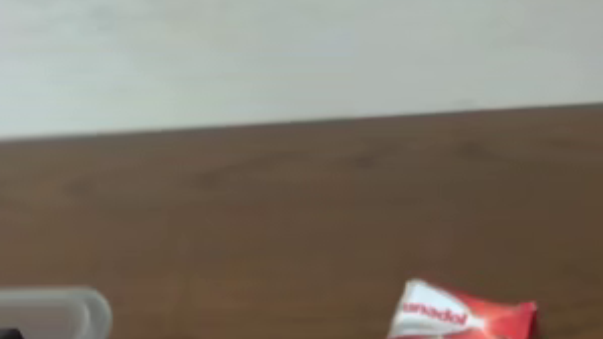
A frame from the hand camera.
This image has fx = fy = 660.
**Question:** Which one is deeper in the image, the point at 178,281 or the point at 412,83?
**Answer:** point at 412,83

**Question:** I wonder if the point at 480,128 is further away from the camera than the point at 553,277. Reply YES or NO.
**Answer:** YES

**Question:** The point at 372,186 vs the point at 515,267, which is nearer the lens?
**Answer:** point at 515,267

**Question:** Is the gap between the camera and the point at 597,162 smaller than 980 mm? Reply YES or NO.
**Answer:** YES

